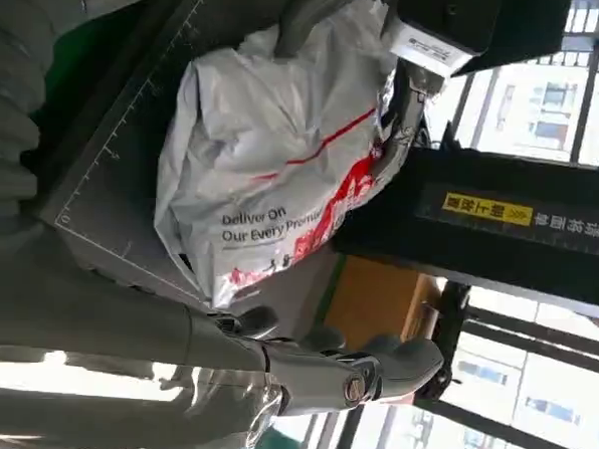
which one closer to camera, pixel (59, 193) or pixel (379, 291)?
Pixel (59, 193)

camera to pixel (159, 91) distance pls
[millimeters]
277 millimetres

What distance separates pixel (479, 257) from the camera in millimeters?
445 millimetres

